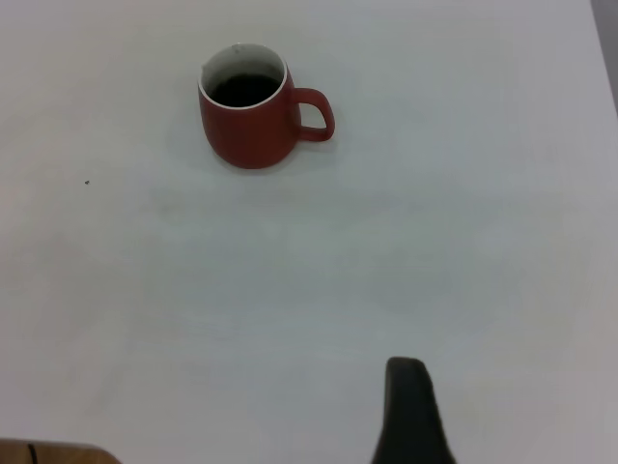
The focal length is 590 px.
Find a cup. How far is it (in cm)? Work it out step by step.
Position in the image: (254, 135)
Endpoints: (233, 45), (284, 157)
Size in pixels = √((284 - 233)² + (157 - 45)²) = 123 px
True size ≈ 11.1 cm
Distance = focal length × true size / size in pixels = 590 × 11.1 / 123 = 53.2 cm
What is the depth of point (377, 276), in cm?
51.4
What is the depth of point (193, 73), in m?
0.639
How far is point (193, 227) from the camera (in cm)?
54.4
